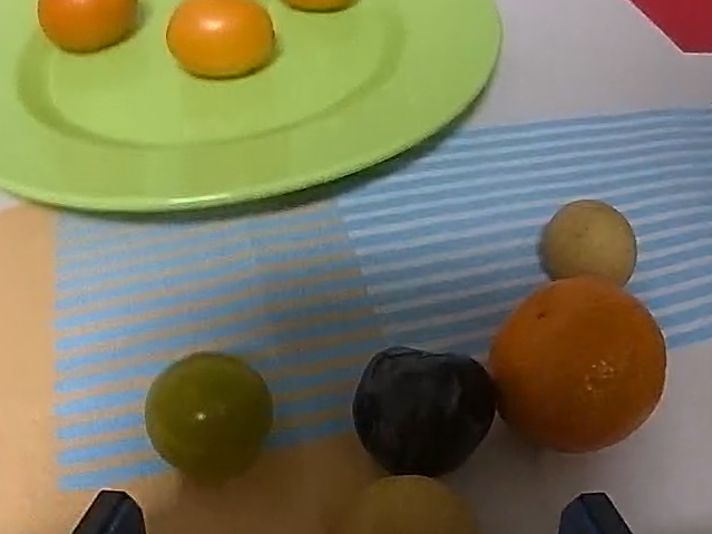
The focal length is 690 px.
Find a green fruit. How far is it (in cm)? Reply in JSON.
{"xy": [208, 416], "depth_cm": 13.6}
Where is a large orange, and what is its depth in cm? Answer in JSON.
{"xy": [576, 365], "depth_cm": 13.4}
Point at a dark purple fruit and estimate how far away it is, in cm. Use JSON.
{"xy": [422, 409], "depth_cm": 13.6}
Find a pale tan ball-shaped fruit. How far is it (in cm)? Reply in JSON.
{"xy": [588, 241], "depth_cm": 16.9}
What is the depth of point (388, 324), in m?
0.177
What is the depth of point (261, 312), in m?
0.178
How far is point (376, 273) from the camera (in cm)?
18.7
